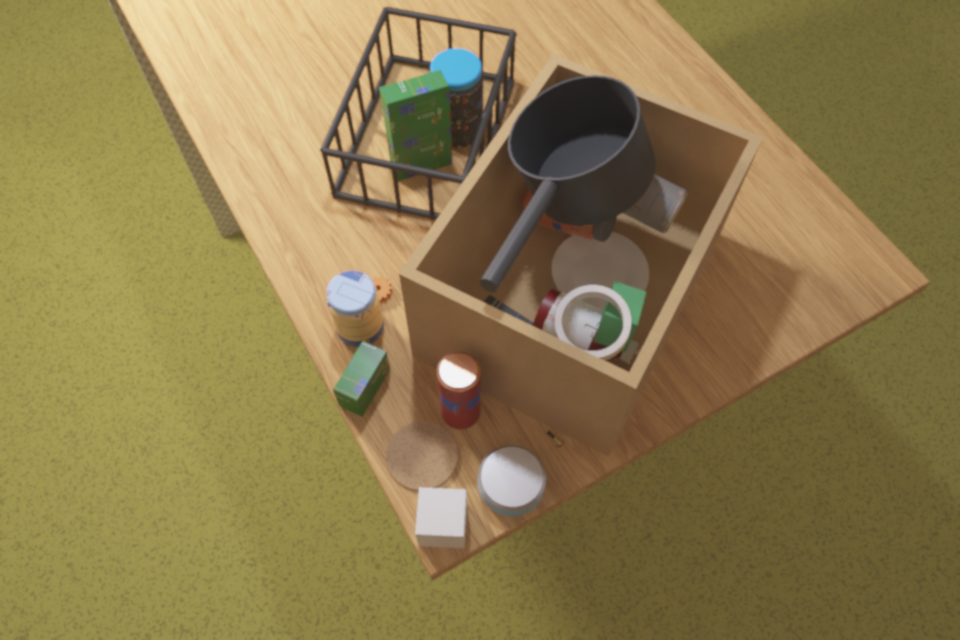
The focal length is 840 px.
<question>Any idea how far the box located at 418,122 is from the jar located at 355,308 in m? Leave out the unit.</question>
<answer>0.309</answer>
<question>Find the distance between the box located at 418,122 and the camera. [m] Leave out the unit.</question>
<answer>1.218</answer>
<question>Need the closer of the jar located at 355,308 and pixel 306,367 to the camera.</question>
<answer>jar located at 355,308</answer>
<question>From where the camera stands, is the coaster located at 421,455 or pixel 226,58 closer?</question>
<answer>coaster located at 421,455</answer>
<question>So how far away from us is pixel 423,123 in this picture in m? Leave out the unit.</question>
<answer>1.224</answer>
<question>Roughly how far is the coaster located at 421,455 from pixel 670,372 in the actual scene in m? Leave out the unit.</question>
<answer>0.360</answer>
